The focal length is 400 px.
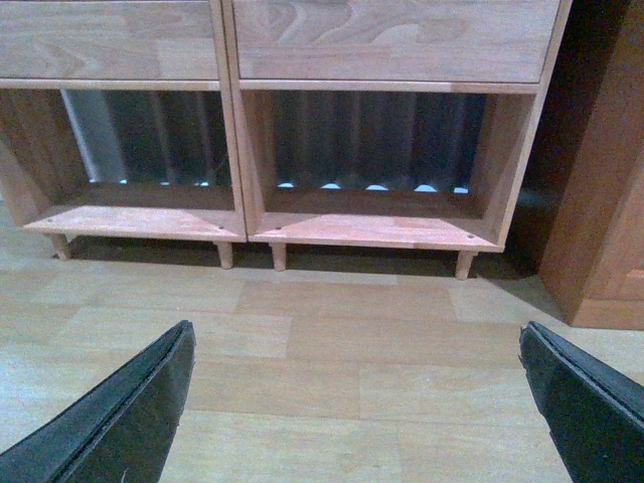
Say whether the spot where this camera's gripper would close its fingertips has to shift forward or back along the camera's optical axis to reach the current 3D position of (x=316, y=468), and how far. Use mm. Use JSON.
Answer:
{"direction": "forward", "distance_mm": 532}

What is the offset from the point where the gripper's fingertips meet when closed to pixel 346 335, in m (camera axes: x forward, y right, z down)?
(0.770, 0.045, 0.171)

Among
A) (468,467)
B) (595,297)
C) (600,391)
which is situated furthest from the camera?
(595,297)

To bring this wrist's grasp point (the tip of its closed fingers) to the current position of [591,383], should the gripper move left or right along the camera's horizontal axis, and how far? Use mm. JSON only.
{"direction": "right", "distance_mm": 45}

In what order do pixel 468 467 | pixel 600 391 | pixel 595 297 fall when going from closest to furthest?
pixel 600 391 < pixel 468 467 < pixel 595 297

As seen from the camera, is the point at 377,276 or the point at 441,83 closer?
the point at 441,83

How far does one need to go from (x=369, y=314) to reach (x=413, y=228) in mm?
251

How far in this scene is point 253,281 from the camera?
102.3 cm

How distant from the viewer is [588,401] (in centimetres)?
7.9

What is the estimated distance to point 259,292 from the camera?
3.245 feet

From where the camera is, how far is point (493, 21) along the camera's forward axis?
67.3cm

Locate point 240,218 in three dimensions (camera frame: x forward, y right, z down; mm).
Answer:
(973, -197, -66)

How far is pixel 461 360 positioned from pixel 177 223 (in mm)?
754

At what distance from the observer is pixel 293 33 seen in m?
0.71

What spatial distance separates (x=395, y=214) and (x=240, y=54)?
21.84 inches

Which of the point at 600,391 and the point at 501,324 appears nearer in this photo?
the point at 600,391

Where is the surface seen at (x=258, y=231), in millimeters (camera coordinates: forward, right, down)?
(1007, -161, -36)

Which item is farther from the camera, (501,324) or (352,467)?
(501,324)

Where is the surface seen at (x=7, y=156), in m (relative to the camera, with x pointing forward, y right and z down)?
(0.940, -0.746, -0.213)

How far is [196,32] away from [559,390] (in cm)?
81.6

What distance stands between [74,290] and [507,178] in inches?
42.06

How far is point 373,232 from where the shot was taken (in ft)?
3.29

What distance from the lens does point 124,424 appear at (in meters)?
0.07

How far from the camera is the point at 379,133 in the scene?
109.5 centimetres

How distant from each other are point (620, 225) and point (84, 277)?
1223 mm

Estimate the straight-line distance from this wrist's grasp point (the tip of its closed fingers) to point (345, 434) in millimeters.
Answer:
652

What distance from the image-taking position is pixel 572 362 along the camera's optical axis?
0.08 m
